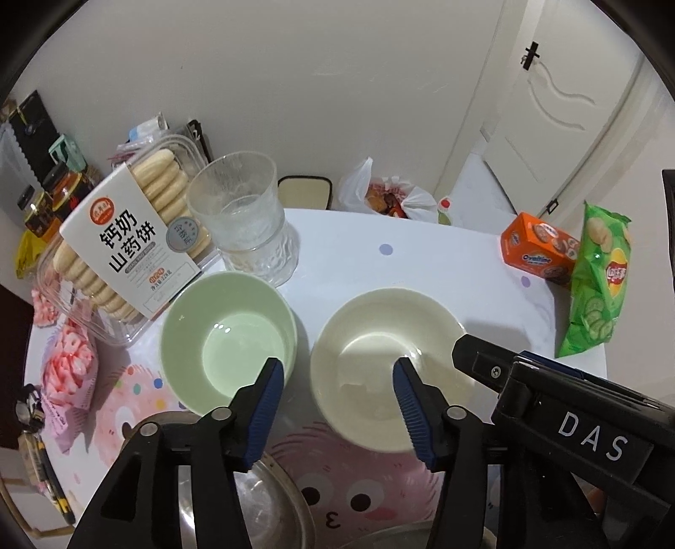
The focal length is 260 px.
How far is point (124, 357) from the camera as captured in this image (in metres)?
0.22

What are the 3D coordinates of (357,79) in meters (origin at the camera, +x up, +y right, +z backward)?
(0.611, 0.050, -0.541)

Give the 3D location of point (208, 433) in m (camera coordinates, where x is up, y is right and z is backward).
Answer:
(-0.041, -0.040, -0.064)

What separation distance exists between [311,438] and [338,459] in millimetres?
30

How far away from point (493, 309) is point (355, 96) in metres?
0.70

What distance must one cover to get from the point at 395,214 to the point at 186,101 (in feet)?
2.91

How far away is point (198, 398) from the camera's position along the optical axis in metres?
0.17

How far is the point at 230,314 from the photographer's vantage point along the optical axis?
0.771 ft

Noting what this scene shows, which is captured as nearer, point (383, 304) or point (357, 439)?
point (357, 439)

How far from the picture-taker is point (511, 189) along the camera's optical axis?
1261 millimetres

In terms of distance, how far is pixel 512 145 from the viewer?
1150 millimetres

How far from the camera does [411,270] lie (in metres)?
0.27

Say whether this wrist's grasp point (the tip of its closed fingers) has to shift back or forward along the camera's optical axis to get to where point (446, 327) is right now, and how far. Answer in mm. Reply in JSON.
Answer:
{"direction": "forward", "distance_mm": 57}

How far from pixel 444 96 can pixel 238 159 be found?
716 mm

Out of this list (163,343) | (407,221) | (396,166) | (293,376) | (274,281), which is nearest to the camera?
(163,343)

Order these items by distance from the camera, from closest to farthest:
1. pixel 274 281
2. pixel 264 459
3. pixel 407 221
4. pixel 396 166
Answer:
pixel 264 459
pixel 274 281
pixel 407 221
pixel 396 166

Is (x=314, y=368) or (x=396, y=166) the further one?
(x=396, y=166)

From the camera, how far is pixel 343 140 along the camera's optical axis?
2.472 feet

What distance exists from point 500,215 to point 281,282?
1472 mm

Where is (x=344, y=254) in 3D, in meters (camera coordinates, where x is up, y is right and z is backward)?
(0.045, 0.006, -0.274)

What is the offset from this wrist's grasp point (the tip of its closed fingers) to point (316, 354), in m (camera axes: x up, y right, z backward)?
(-0.004, -0.015, -0.043)

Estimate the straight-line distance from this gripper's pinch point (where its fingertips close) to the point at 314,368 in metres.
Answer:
0.04

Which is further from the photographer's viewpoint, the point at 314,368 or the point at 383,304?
the point at 383,304

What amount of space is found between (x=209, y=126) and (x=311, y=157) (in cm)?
39.1

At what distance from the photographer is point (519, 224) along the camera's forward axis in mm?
248

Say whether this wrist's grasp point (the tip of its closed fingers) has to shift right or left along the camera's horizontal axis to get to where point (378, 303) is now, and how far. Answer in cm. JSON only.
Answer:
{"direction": "right", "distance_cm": 3.1}

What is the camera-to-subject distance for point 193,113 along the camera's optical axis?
612 millimetres
